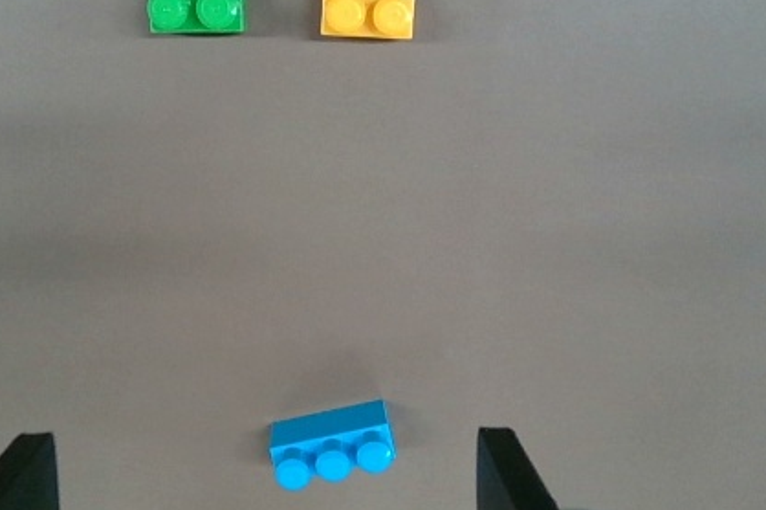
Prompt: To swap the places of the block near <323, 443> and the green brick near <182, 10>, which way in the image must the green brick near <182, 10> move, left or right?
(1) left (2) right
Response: 2

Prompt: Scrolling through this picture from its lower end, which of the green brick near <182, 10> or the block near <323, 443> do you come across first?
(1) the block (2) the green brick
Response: 1

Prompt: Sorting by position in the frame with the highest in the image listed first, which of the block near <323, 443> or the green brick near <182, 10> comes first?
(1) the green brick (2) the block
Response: 1

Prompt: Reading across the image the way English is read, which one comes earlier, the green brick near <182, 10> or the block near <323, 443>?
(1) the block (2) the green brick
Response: 2

